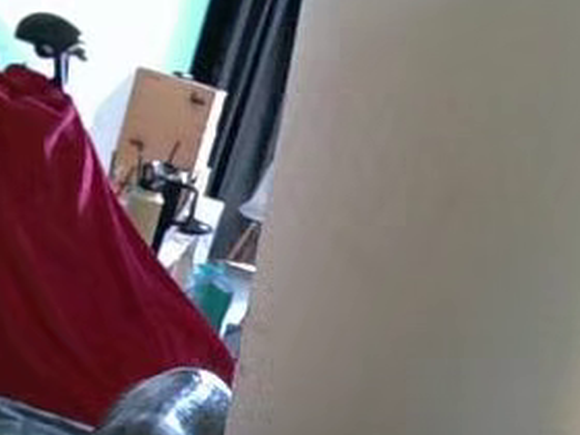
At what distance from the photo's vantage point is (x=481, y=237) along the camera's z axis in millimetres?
57

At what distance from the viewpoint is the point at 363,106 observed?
0.060 m

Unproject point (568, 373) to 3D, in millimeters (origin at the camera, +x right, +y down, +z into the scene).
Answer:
(20, 11, 58)

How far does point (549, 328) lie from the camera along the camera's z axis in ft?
0.188

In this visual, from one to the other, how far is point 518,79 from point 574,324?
0.017 meters

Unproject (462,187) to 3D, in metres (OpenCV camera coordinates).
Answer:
(0.012, -0.002, 0.057)

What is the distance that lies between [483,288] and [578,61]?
0.052 ft

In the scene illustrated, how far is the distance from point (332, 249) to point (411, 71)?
13mm

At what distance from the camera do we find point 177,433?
7.3 cm

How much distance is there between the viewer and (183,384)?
0.277 feet

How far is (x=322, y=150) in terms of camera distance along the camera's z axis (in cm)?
6.1

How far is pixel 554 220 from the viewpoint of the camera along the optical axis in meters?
0.057

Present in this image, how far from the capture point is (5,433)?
0.793 meters

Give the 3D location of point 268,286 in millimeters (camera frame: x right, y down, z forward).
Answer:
(-2, 5, 64)

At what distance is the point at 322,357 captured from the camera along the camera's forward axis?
2.34 inches
